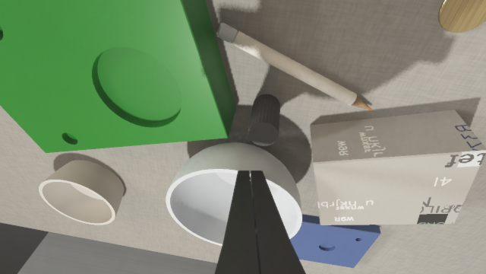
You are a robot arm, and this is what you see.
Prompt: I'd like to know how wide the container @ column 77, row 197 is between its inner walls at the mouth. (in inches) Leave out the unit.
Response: 2.5

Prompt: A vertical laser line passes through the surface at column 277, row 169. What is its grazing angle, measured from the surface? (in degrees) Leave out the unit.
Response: 10

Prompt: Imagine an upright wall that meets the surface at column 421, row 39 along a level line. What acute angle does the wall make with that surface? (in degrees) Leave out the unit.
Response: 90

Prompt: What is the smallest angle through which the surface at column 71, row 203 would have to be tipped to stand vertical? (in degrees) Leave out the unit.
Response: 10

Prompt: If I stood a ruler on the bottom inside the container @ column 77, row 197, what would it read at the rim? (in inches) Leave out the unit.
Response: 1.0

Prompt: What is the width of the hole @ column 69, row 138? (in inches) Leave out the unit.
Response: 0.4

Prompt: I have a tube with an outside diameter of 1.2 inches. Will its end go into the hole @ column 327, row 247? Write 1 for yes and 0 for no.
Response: 0

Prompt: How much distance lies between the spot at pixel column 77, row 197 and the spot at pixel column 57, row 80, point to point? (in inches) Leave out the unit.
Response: 6.7

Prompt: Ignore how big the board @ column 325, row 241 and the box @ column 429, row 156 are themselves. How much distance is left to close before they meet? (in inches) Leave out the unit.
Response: 1.7

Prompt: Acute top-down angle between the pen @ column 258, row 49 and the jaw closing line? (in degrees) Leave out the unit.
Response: 24

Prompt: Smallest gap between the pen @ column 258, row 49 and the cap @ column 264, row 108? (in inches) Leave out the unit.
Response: 0.8

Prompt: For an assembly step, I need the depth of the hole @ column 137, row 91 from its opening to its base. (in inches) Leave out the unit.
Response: 0.2

